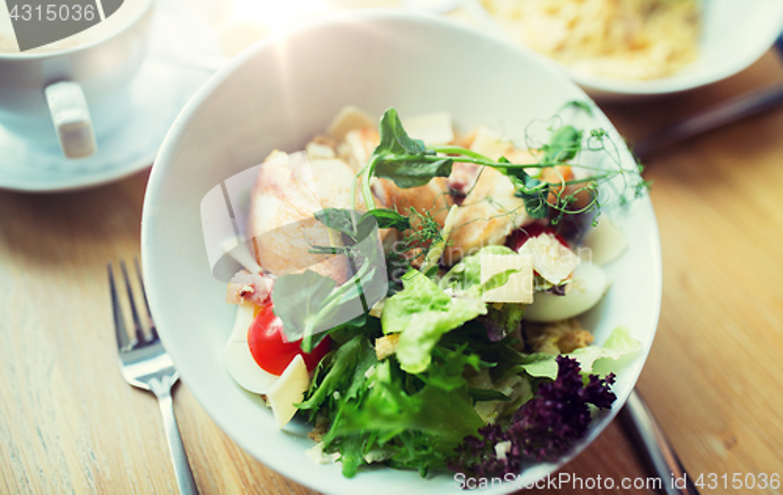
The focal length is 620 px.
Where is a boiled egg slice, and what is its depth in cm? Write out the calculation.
Pixel: (572, 298)
Edges: (530, 320), (605, 276)
Apparent size = sqrt((605 - 530)^2 + (320 - 276)^2) = 87 px
Actual size ≈ 4.1 cm
Depth = focal length * actual size / apparent size = 620 * 4.1 / 87 = 29.2 cm
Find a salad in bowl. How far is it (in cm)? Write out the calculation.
Pixel: (431, 290)
Edges: (230, 303), (606, 281)
Apparent size = sqrt((606 - 230)^2 + (303 - 281)^2) = 377 px
Actual size ≈ 16.1 cm
Depth = focal length * actual size / apparent size = 620 * 16.1 / 377 = 26.5 cm
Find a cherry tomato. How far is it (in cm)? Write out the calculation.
Pixel: (277, 346)
Edges: (249, 329), (317, 364)
Apparent size = sqrt((317 - 249)^2 + (364 - 329)^2) = 76 px
Actual size ≈ 3.2 cm
Depth = focal length * actual size / apparent size = 620 * 3.2 / 76 = 26.1 cm
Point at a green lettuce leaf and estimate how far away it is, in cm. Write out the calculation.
Pixel: (425, 318)
Edges: (396, 350), (448, 295)
Apparent size = sqrt((448 - 396)^2 + (350 - 295)^2) = 76 px
Actual size ≈ 2.9 cm
Depth = focal length * actual size / apparent size = 620 * 2.9 / 76 = 23.7 cm
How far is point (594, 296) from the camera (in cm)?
29.4
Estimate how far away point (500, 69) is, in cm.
32.4
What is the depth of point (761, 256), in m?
0.370
